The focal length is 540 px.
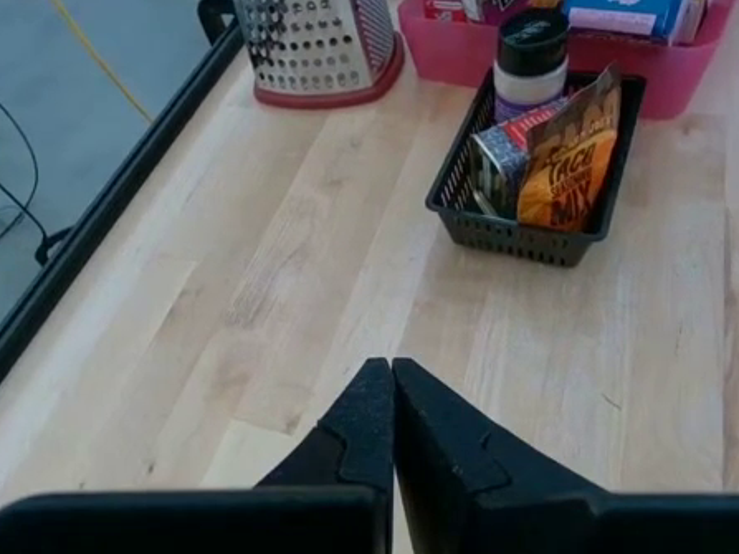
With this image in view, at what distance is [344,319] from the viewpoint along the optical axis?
1.246 ft

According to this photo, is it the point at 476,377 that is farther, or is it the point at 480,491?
the point at 476,377

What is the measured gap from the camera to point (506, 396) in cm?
32.8

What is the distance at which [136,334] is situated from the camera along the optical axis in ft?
1.335

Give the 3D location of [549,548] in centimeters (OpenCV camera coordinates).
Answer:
(1.4, 2.1, 4.3)

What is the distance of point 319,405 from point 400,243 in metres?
0.139

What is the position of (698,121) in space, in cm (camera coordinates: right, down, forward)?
(25.2, -11.9, 42.5)

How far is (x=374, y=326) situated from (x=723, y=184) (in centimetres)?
26.3

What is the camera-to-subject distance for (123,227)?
0.484 metres

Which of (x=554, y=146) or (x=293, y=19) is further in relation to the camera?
(x=293, y=19)

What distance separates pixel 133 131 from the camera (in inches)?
80.20

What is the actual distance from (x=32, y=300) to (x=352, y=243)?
0.892ft

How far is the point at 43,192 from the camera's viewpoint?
1936mm

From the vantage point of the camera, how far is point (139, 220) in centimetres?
48.4

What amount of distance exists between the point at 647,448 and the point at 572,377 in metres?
0.053

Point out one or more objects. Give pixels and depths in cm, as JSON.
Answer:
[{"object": "taco packet", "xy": [567, 154], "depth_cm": 31.0}, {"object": "black-capped bottle", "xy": [529, 55], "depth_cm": 34.4}]

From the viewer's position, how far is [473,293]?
0.373 meters
